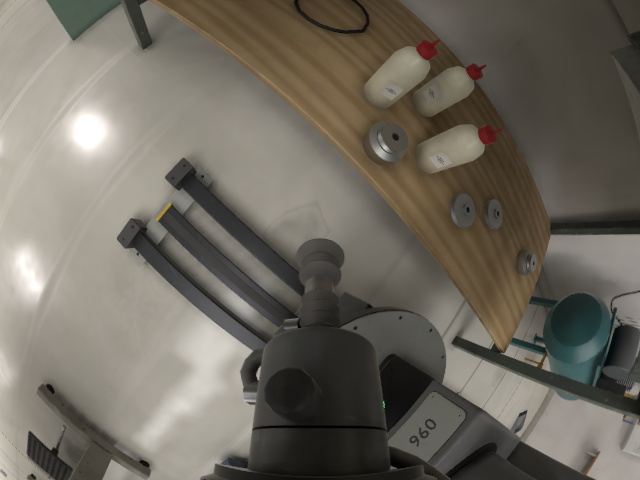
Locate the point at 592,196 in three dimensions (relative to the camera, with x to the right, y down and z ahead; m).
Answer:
(1.061, -0.169, 0.510)

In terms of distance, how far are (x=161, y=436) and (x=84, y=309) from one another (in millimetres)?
494

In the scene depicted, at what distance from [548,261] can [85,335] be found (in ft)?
6.72

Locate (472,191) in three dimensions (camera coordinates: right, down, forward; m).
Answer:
(0.405, -0.129, 0.555)

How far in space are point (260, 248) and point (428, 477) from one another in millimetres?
586

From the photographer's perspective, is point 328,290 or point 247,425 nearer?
point 328,290

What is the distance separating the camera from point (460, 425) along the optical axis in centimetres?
16.1

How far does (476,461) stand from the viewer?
0.15 metres

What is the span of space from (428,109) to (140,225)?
0.75 metres

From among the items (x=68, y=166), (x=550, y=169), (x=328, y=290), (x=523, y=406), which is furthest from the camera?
(x=523, y=406)

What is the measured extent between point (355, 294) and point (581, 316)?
3.215ft

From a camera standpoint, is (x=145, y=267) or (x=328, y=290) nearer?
(x=328, y=290)

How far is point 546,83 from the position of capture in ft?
1.36

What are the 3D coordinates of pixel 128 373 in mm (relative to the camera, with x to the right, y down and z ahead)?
(-581, 405, 502)

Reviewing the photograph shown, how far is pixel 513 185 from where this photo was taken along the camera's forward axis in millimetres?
632

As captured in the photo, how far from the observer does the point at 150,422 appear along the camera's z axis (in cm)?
51.0

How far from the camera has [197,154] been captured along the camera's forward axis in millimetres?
576

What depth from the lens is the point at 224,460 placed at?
0.56 metres

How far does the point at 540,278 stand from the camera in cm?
105.9

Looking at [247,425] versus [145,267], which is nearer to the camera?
[145,267]

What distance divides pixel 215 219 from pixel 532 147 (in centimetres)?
110.9

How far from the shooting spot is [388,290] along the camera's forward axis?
750 millimetres

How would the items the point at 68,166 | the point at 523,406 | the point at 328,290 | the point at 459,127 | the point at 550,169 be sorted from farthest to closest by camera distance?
the point at 523,406, the point at 550,169, the point at 68,166, the point at 459,127, the point at 328,290
